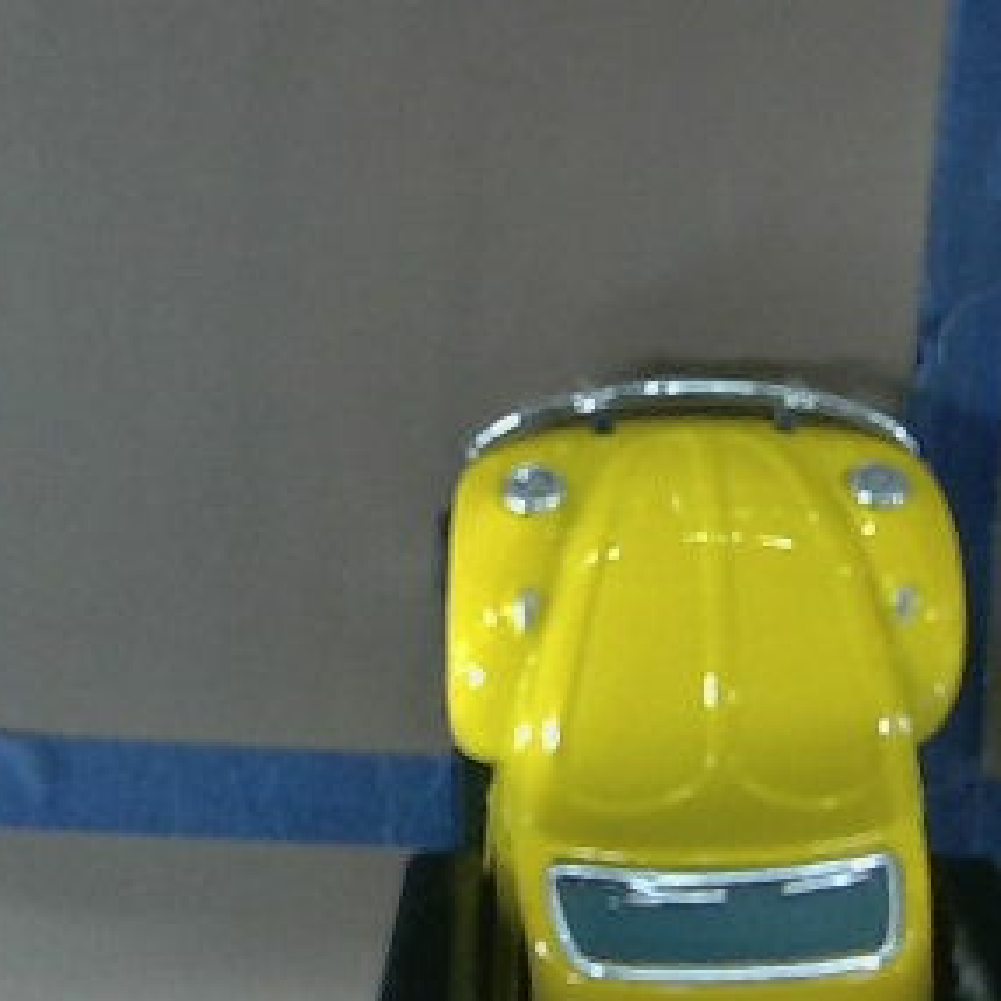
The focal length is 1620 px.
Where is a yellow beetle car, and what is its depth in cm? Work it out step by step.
Position in the image: (701, 670)
Opposite edges: (488, 791), (918, 791)
Apparent span = 918 − 488 = 430 px
True span ≈ 3.7 cm
Depth = focal length × true span ÷ apparent span = 1620 × 3.7 ÷ 430 = 13.9 cm
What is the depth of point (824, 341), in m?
0.162
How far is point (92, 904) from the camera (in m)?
0.167
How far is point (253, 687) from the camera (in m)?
0.165
